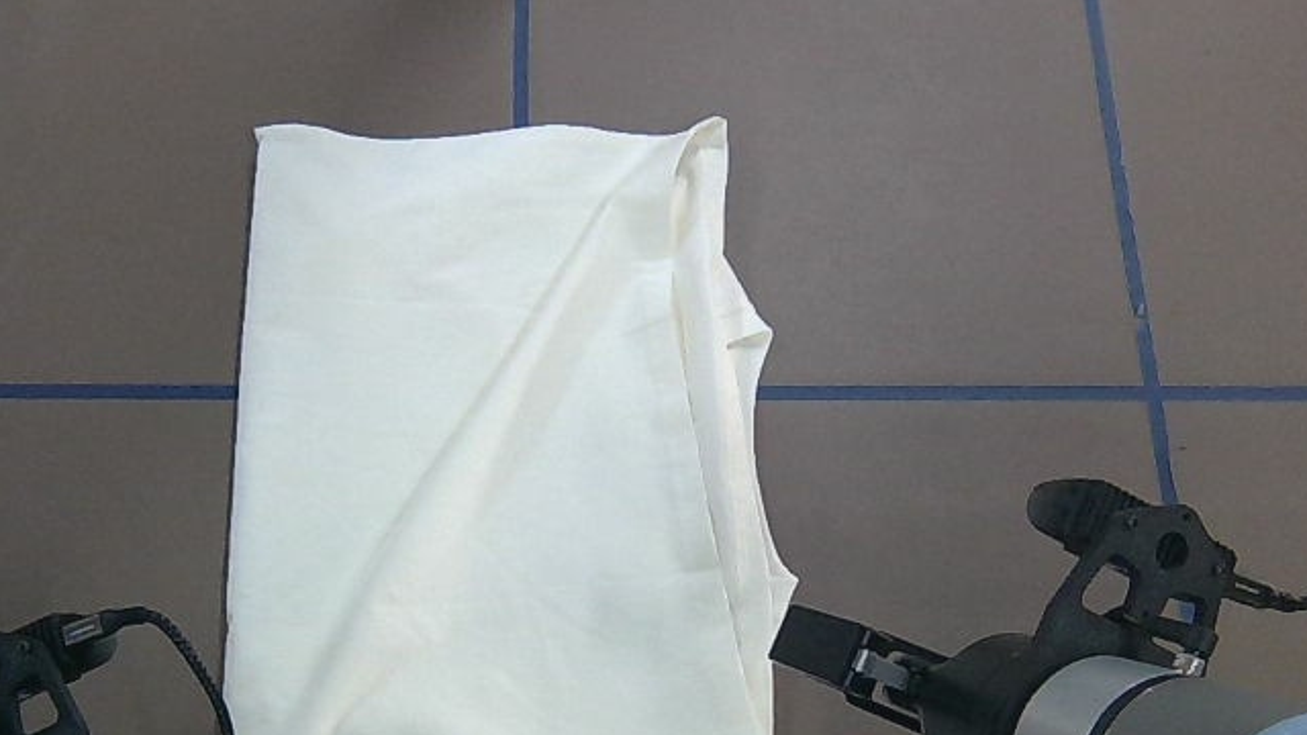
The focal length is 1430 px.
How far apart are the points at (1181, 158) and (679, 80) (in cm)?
34.5
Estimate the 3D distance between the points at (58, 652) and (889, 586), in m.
0.479
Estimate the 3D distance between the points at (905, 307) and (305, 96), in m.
0.431
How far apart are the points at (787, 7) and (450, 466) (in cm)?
43.4
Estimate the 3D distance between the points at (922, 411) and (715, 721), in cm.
24.8
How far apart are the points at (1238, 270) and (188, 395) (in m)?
0.683
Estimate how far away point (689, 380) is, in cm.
89.6
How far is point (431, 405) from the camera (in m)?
0.885
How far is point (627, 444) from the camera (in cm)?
87.6
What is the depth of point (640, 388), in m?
0.896
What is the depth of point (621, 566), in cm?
85.3
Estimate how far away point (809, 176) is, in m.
0.961
